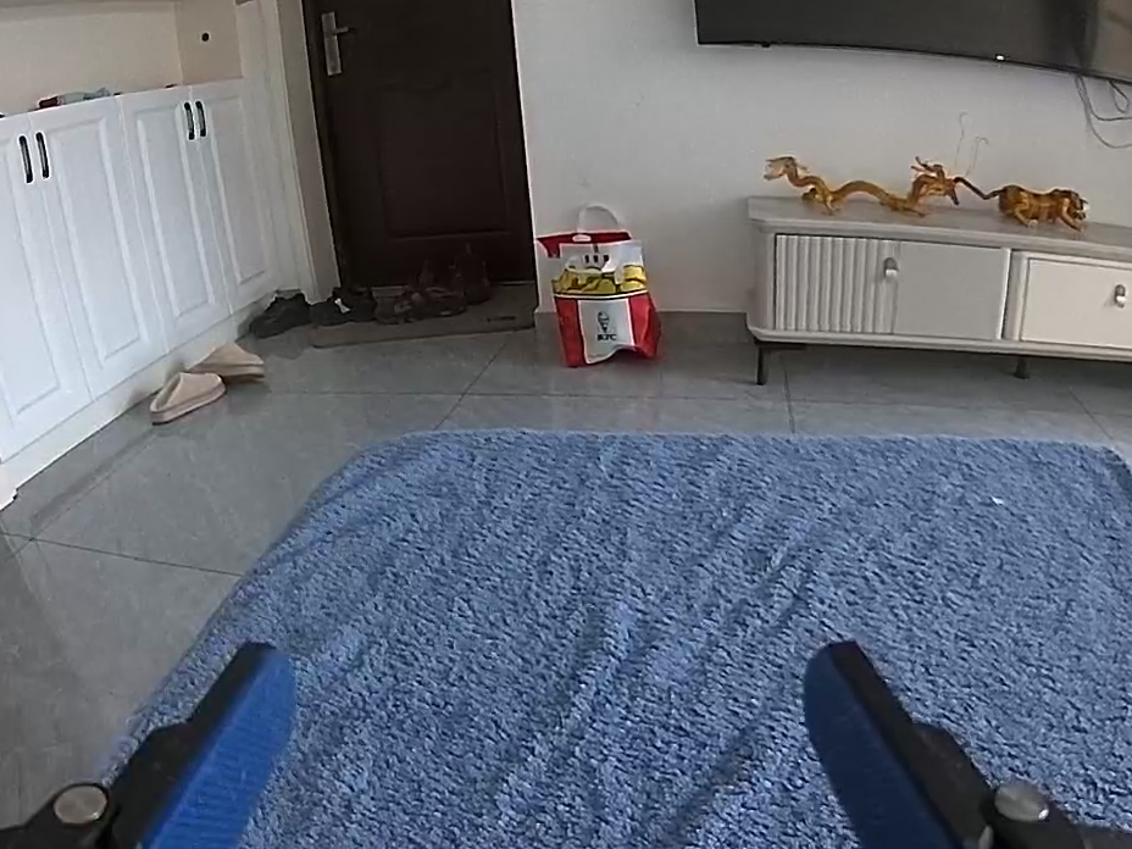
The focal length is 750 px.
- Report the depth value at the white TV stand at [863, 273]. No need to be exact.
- 1.6 meters
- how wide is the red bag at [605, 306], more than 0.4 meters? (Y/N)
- N
